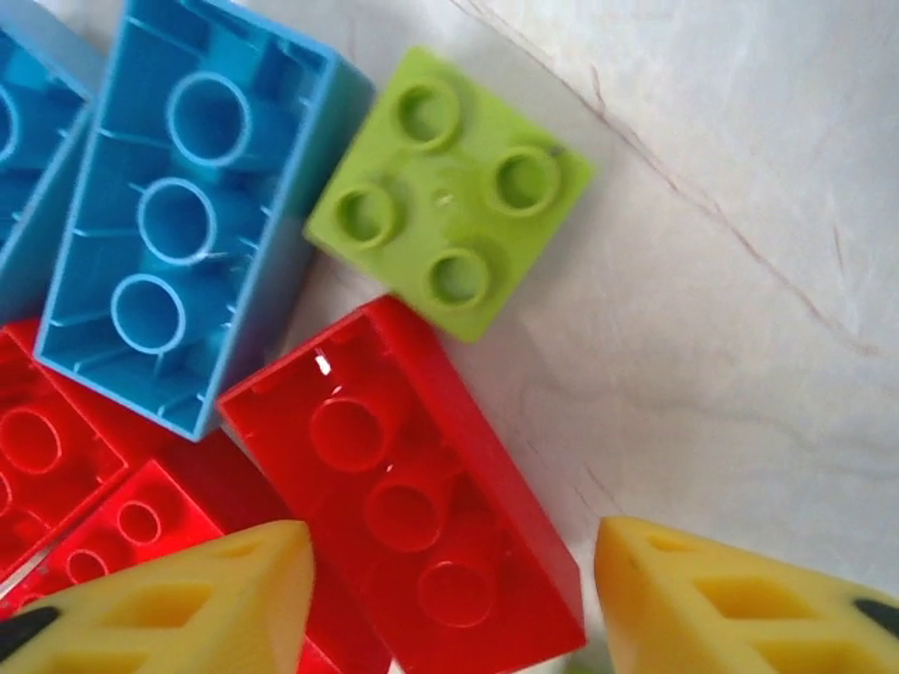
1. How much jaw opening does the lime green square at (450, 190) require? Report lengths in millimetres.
32 mm
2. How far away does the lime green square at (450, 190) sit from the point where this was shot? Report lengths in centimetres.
7.9 cm
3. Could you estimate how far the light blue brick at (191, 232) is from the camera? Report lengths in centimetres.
8.6 cm
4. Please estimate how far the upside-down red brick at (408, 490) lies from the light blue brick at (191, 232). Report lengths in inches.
2.1 in
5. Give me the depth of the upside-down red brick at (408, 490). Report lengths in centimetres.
8.8 cm
